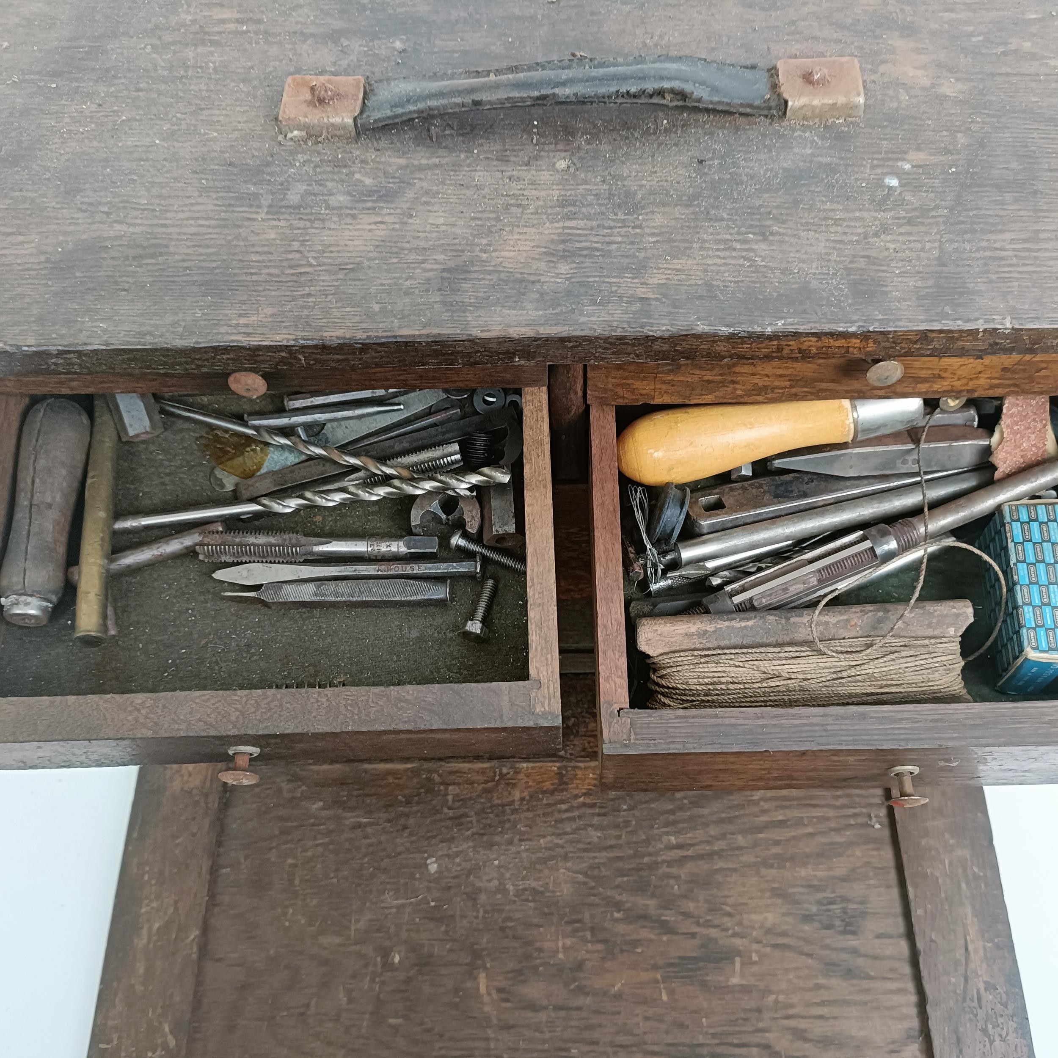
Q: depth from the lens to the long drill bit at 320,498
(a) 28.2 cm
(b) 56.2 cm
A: (b) 56.2 cm
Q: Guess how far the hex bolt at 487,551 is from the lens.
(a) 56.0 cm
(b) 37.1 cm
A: (a) 56.0 cm
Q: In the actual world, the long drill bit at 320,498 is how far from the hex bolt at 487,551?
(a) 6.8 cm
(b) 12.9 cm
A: (a) 6.8 cm
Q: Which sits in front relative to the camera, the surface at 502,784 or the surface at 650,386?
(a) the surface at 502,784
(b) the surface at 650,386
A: (b) the surface at 650,386
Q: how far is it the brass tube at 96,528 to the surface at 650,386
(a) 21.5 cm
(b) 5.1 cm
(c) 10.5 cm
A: (a) 21.5 cm
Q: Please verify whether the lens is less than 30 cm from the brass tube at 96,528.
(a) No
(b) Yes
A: (a) No
